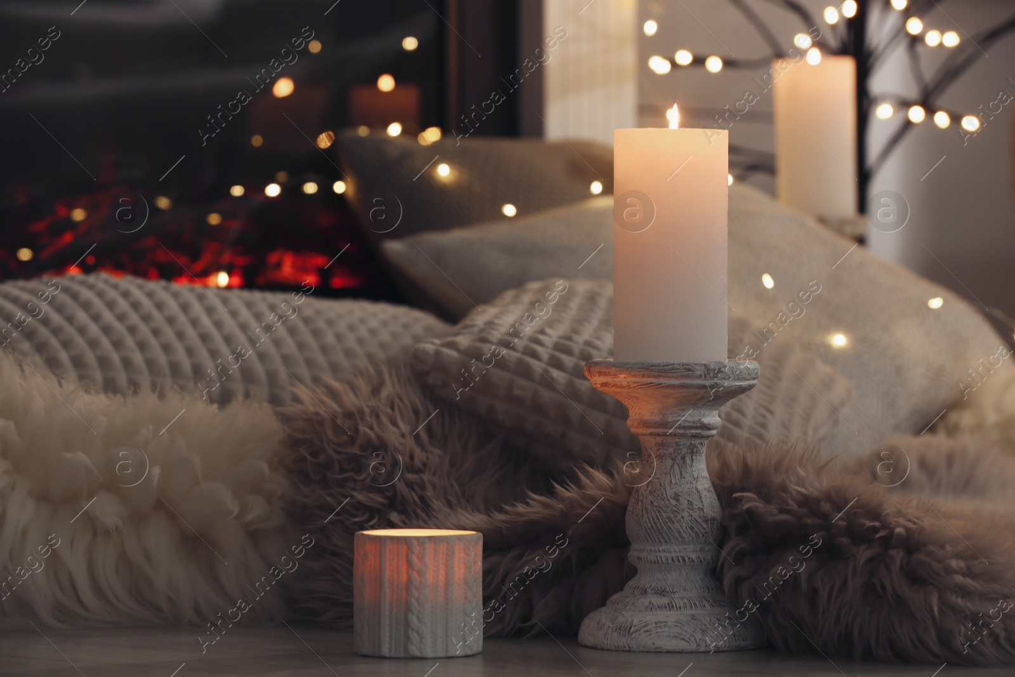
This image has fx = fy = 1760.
Operator: I'd like to know the width of the burning white pillar candle at (x=670, y=243). [millimetres] No need to be exact.
Robot: about 69 mm
Operator: How big is the white carved candle holder at (x=672, y=511) along its longest side? [millimetres] No need to be exact.
Robot: about 177 mm
Operator: If you measured the burning white pillar candle at (x=670, y=243) with a tape, what would you get along its longest side? [millimetres] No need to be exact.
Robot: about 157 mm
